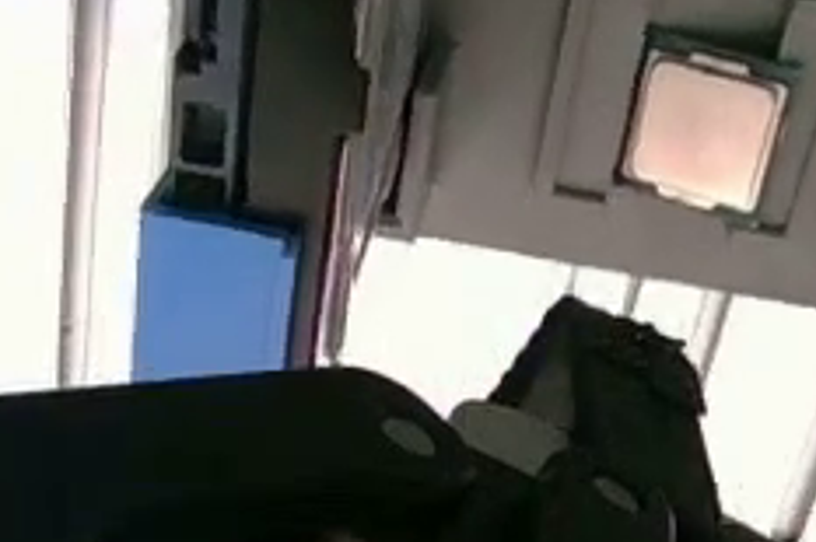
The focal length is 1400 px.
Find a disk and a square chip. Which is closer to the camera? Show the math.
Disk: at (222, 281), depth ≈ 18.1 cm
Square chip: at (702, 127), depth ≈ 31.3 cm
Depths: 18.1 < 31.3
Answer: disk
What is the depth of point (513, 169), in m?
0.326
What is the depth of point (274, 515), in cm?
10.1
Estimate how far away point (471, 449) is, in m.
0.128
